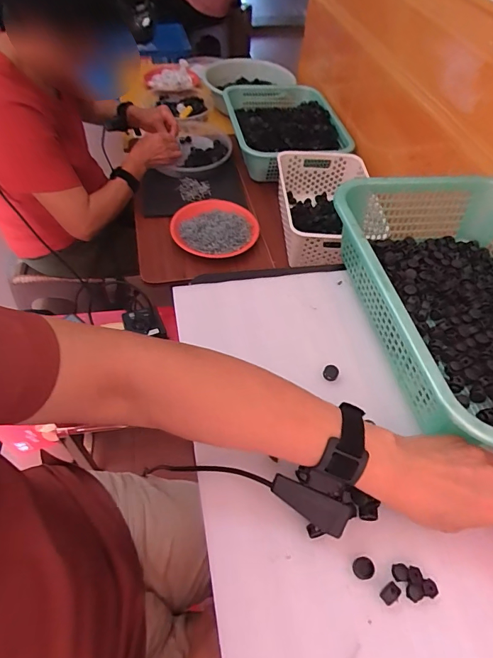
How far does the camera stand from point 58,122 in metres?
0.940

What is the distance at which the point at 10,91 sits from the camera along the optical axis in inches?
31.92

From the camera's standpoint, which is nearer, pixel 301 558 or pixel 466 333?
pixel 301 558

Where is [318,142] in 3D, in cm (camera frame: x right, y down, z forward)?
(19.6, -51.1, 111.8)

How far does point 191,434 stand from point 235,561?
5.04 inches

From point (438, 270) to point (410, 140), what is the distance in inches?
22.87

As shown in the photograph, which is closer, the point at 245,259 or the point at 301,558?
the point at 301,558

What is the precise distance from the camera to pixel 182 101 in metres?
1.399

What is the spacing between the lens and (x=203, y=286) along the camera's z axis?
56.4 cm

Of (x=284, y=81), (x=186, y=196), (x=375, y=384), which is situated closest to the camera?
(x=375, y=384)

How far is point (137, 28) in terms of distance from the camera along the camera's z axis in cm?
81.9

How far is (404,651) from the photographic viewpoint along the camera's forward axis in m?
0.324

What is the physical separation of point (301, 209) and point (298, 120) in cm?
35.1

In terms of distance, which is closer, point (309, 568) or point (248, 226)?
point (309, 568)

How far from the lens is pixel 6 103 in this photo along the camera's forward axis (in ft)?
2.681

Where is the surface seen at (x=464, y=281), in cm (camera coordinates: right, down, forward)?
(30.7, -6.7, 57.3)

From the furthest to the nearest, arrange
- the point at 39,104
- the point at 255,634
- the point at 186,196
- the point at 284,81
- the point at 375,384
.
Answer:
the point at 284,81 > the point at 186,196 > the point at 39,104 > the point at 375,384 > the point at 255,634

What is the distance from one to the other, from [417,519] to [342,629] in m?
0.107

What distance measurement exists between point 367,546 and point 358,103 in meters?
1.055

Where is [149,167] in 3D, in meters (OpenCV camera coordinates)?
(-0.244, -0.407, 1.030)

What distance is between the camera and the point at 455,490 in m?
0.331

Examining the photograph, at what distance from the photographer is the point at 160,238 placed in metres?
0.962

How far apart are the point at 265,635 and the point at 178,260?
2.421ft
